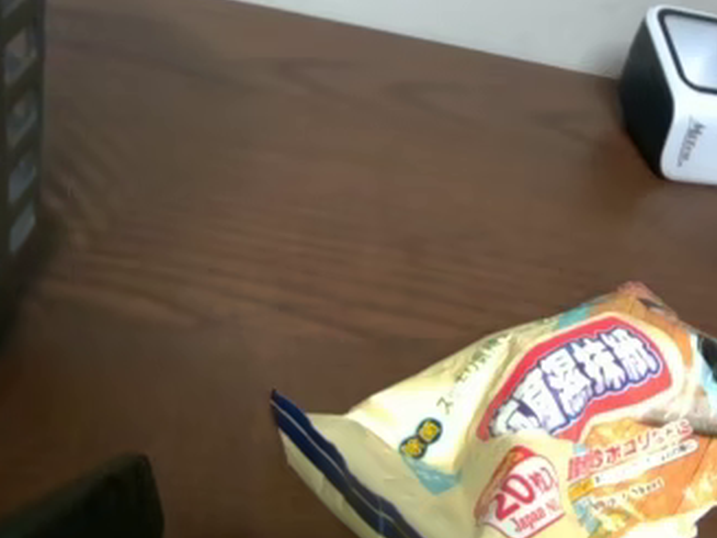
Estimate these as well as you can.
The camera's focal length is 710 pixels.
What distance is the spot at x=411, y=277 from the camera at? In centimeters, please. 36.5
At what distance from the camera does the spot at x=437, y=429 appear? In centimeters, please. 25.9
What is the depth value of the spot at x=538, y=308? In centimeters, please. 36.1
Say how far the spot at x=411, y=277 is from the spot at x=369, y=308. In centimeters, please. 3.3
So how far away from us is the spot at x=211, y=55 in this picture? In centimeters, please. 50.3
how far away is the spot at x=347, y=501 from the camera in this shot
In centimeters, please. 24.9
